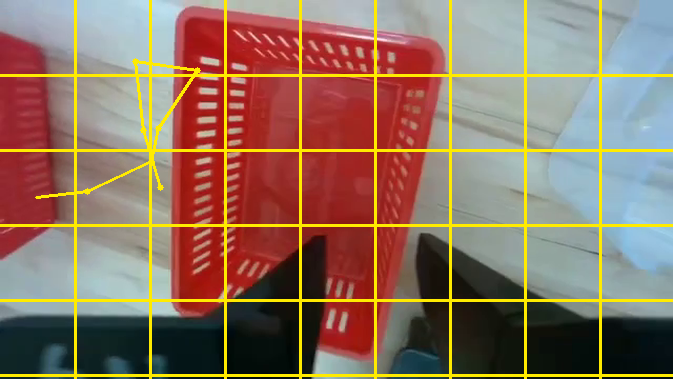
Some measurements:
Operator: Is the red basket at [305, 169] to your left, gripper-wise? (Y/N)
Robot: Y.
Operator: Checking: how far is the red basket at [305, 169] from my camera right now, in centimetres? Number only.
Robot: 21.5
